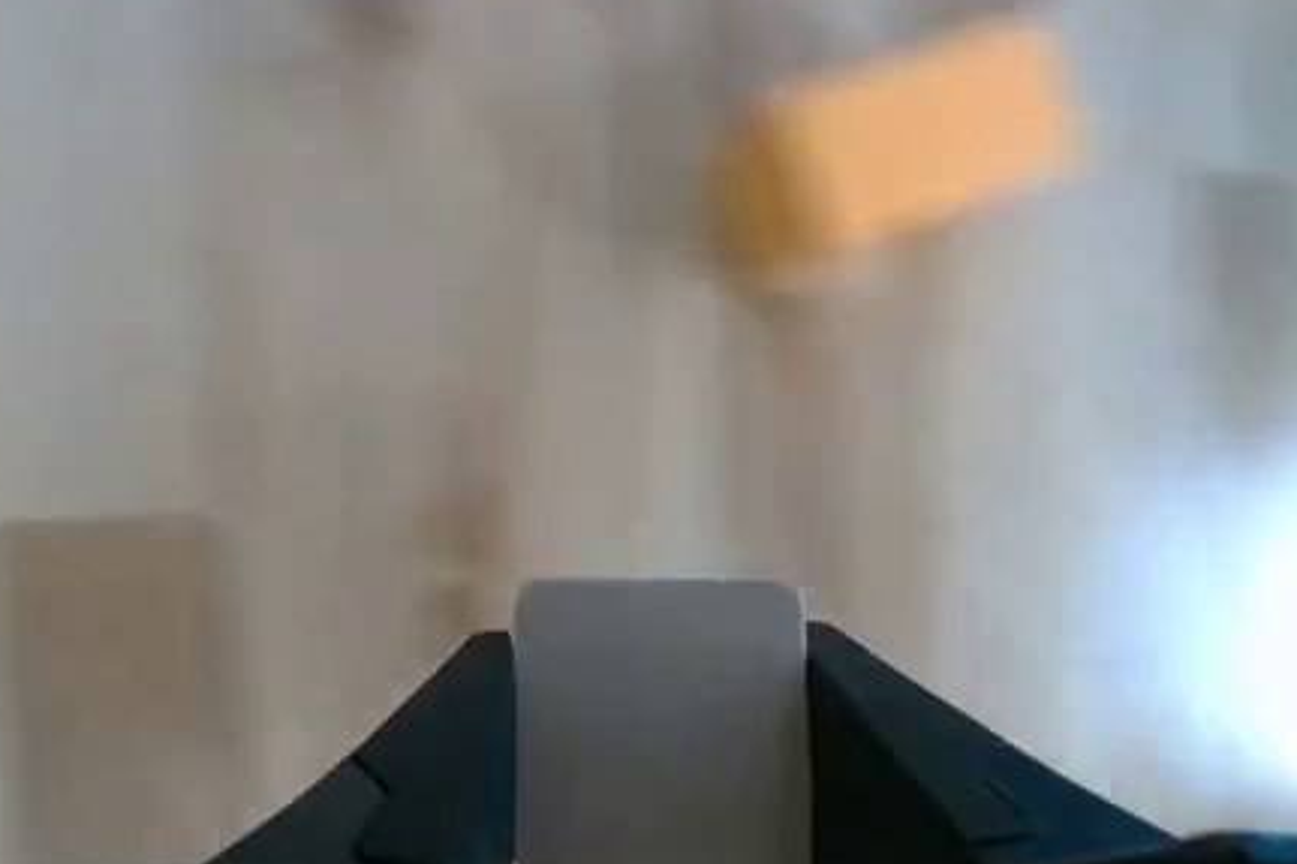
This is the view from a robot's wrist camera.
**From this photo, how wide is the orange block at pixel (904, 139)? (in inches)**
approx. 1.2 inches

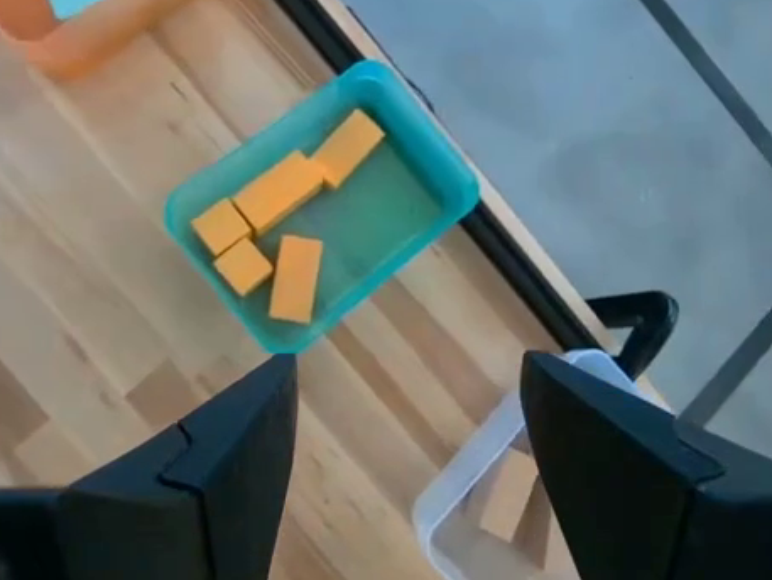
**From this photo, how wide is the orange bar block at pixel (269, 200)? (in inches)**
approx. 1.3 inches

